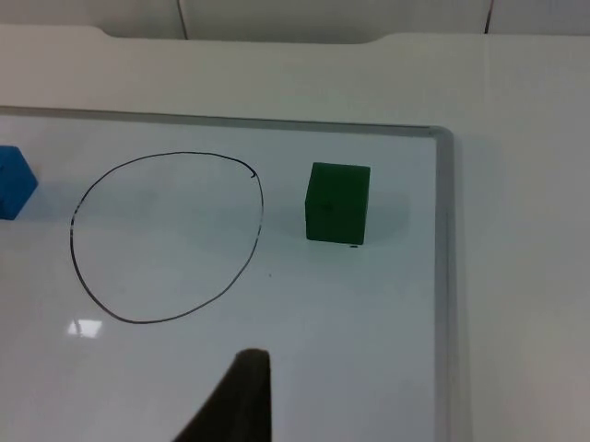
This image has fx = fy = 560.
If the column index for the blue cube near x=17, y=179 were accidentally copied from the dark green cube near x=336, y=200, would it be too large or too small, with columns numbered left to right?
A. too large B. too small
A
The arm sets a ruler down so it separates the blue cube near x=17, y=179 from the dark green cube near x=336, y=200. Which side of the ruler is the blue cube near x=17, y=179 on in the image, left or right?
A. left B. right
A
